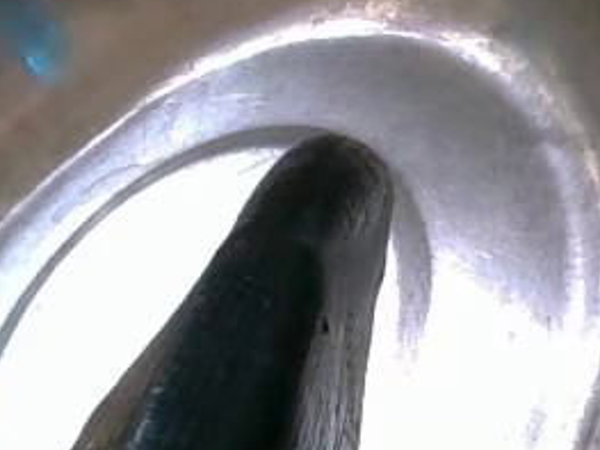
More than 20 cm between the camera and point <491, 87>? no
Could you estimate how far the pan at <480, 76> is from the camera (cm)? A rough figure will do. Somewhere near 14 cm.
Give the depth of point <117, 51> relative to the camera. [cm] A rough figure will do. I'd say 20 cm.
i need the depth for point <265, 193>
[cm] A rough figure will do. Point <265, 193> sits about 10 cm away.
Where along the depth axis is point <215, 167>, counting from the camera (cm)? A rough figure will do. That's 18 cm.
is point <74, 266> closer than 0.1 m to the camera no
